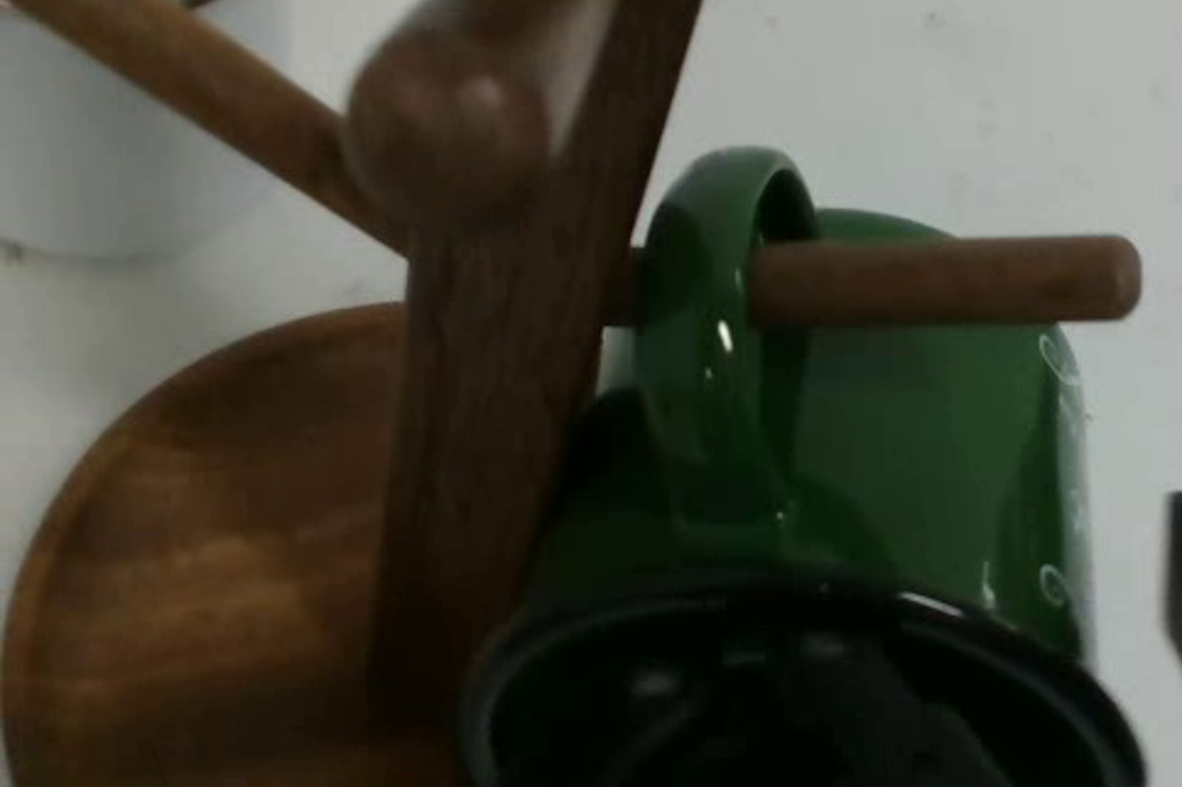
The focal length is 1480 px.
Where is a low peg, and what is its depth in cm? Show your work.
Location: (945, 278)
Edges: (754, 286), (1141, 278)
Size in pixels = sqrt((1141 - 754)^2 + (286 - 278)^2) = 387 px
True size ≈ 4.2 cm
Depth = focal length * true size / size in pixels = 1480 * 4.2 / 387 = 16.1 cm
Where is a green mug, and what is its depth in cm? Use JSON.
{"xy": [911, 430], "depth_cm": 18.3}
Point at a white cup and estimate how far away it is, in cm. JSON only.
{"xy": [123, 150], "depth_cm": 26.8}
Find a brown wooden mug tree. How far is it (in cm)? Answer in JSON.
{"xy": [528, 307], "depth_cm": 15.8}
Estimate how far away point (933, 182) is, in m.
0.376
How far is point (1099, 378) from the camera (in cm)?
35.8
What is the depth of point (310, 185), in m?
0.159
